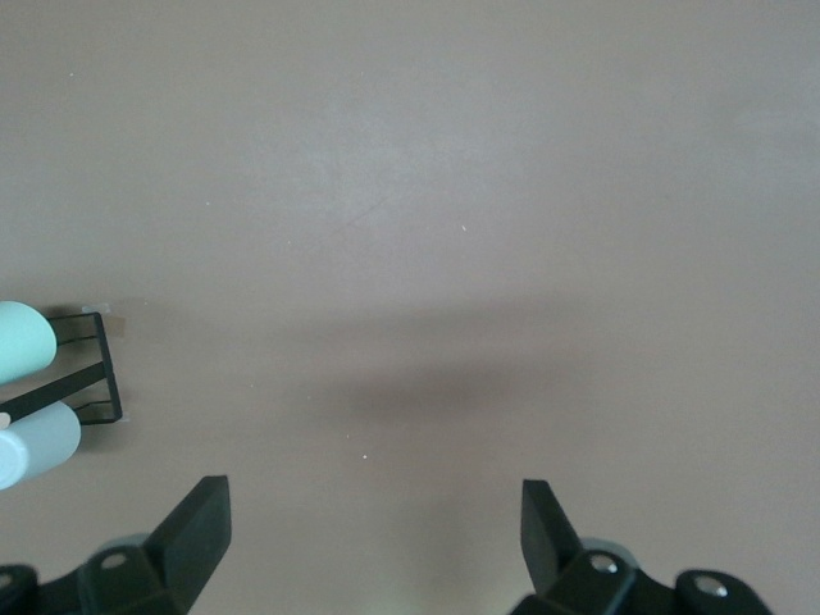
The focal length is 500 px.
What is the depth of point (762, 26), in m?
0.530
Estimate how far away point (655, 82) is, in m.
0.537
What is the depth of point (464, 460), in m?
0.606
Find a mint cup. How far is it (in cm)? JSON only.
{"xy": [19, 338], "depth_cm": 46.2}
